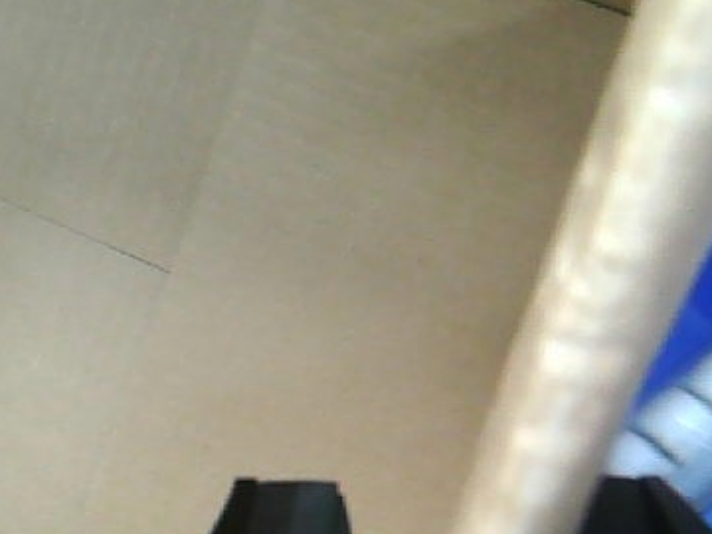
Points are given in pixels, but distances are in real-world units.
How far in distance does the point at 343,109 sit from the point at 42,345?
0.449ft

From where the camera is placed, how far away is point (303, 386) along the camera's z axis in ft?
1.072

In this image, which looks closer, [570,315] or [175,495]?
[570,315]

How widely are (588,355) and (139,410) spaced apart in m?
0.287

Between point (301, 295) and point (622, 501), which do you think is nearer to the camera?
point (622, 501)

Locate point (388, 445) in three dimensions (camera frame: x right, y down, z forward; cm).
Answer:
(1.1, 5.8, 31.8)

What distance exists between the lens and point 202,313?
0.341 metres

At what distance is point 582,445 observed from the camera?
7.8cm

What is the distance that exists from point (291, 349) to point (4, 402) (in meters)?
0.110

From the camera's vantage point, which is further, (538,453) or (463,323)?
(463,323)

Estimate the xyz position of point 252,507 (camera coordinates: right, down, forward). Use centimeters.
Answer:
(-1.1, 2.6, 10.9)

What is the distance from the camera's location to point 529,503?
0.261 feet

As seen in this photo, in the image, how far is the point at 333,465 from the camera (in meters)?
0.317

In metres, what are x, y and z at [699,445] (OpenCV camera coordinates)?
(0.143, 0.075, 0.399)

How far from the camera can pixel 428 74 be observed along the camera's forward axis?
32.1cm

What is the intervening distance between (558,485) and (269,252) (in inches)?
10.25

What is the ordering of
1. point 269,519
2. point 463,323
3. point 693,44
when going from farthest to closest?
point 463,323 > point 269,519 > point 693,44

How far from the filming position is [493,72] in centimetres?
31.6

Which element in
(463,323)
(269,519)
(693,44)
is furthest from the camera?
(463,323)

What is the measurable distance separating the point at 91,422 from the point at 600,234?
0.301 meters

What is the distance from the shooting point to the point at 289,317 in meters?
0.331

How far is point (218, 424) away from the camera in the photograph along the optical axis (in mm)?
333
